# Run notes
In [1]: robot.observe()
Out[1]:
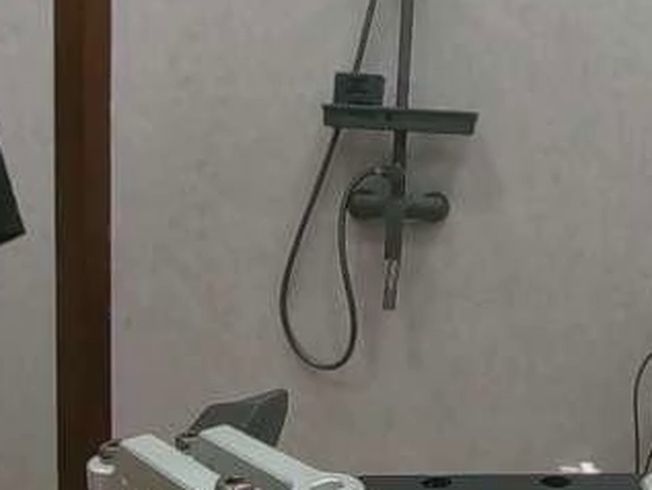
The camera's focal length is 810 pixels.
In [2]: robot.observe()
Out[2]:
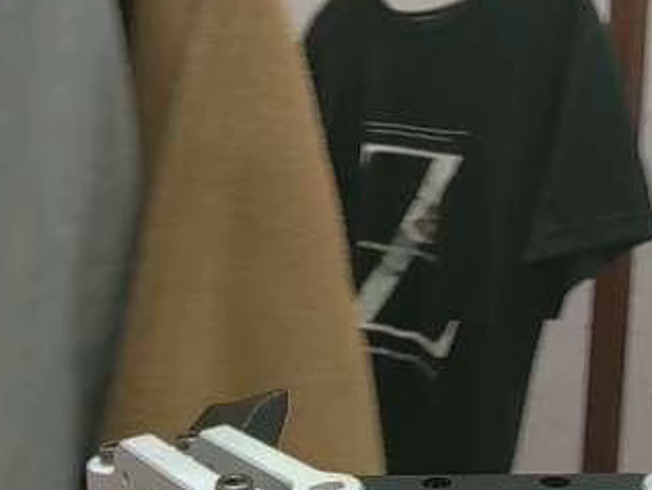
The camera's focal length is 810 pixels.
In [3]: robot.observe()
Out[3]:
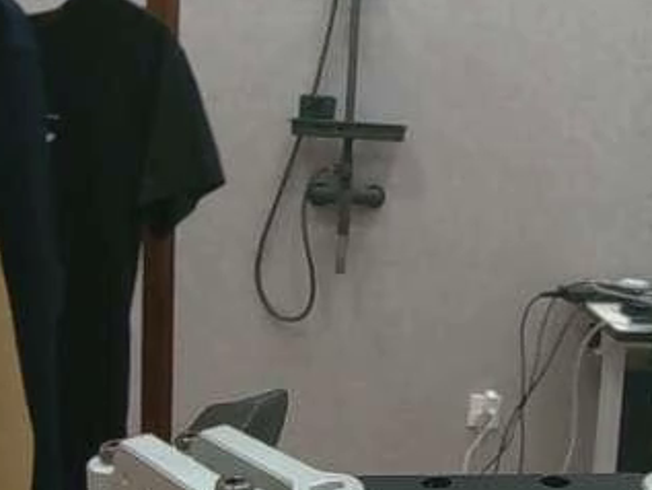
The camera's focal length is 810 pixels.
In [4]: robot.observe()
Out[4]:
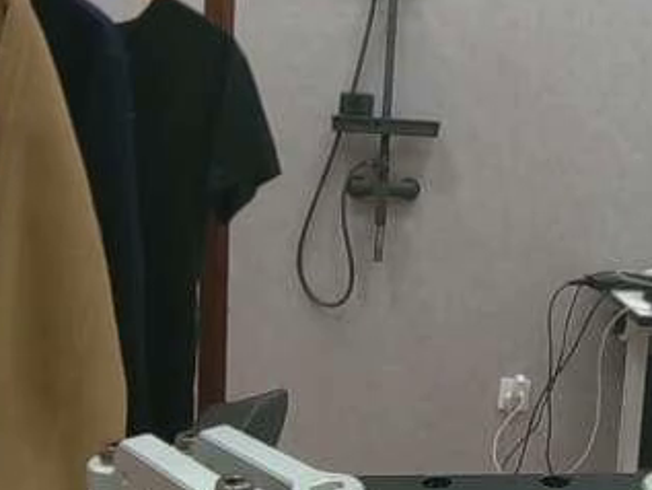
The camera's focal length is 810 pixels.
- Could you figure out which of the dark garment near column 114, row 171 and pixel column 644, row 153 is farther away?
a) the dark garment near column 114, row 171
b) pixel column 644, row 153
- b) pixel column 644, row 153
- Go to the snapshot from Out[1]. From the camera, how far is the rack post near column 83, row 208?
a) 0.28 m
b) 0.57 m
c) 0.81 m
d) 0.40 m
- c) 0.81 m
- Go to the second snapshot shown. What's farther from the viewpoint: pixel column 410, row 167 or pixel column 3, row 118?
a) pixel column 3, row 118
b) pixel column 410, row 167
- b) pixel column 410, row 167
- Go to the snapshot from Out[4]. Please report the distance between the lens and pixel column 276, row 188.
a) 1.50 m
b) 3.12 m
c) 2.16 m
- c) 2.16 m
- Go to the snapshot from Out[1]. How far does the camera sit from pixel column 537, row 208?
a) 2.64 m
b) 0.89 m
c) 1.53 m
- c) 1.53 m
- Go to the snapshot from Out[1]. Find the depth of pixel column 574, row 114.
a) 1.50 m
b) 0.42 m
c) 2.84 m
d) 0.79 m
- a) 1.50 m
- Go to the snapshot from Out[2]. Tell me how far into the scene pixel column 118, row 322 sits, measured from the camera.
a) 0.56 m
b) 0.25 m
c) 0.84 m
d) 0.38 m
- d) 0.38 m
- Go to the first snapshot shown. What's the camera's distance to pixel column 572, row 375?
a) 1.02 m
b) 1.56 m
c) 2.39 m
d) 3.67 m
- b) 1.56 m
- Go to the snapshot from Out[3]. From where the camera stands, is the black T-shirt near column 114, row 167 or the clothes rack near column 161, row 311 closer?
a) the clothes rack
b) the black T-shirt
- b) the black T-shirt
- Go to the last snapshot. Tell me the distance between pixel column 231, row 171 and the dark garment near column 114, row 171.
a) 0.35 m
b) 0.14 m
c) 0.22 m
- c) 0.22 m
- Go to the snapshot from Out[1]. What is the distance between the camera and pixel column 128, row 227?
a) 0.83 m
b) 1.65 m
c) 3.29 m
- b) 1.65 m
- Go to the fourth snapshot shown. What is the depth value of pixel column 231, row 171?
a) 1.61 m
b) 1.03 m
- b) 1.03 m
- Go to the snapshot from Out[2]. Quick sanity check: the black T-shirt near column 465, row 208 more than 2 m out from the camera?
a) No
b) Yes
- a) No
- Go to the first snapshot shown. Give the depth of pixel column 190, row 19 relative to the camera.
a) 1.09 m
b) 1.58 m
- b) 1.58 m
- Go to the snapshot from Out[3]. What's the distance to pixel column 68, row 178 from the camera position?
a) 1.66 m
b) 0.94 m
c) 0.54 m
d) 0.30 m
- b) 0.94 m
